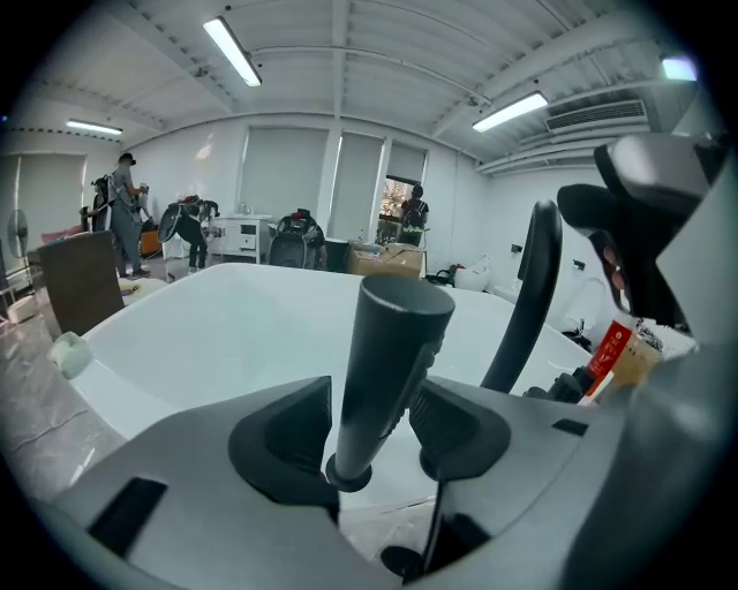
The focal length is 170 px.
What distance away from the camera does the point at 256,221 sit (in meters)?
2.79

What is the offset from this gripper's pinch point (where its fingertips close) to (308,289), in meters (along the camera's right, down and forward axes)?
(-0.283, -0.054, 0.611)

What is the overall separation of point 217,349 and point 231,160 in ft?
15.24

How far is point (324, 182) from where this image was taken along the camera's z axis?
3.43 meters

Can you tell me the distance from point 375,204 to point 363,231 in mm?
680

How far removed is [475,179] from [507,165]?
1.06 metres

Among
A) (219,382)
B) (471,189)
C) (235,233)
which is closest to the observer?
(219,382)

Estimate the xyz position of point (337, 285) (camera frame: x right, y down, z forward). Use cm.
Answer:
(-15.9, -2.2, 77.0)

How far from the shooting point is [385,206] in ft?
12.99

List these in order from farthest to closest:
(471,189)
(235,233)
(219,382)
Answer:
(471,189), (235,233), (219,382)

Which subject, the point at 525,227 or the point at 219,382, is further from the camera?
the point at 525,227

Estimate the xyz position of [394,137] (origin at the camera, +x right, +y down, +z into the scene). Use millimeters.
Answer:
(514, -3559, 3287)

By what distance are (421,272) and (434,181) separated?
2595 millimetres

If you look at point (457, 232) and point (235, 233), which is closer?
point (235, 233)

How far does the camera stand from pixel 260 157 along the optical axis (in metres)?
2.96

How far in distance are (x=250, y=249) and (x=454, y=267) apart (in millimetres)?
4752

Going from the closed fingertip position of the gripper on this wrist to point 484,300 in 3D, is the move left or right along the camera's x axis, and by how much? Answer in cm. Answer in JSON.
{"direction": "right", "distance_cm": 66.3}

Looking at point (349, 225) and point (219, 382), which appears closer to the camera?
point (219, 382)

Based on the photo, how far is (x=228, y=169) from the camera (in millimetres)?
2744

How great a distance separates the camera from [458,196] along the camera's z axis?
391.6 cm

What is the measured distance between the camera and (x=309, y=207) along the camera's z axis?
11.823ft

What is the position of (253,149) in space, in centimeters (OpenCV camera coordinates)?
(-272.4, -321.4, 284.8)

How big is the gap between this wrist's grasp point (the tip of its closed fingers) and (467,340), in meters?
0.70

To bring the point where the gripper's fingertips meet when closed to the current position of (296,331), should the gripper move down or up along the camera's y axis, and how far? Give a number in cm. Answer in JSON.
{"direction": "down", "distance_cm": 9.0}

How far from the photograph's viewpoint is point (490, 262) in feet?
12.51

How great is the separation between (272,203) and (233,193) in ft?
3.11

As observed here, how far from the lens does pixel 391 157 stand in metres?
3.56
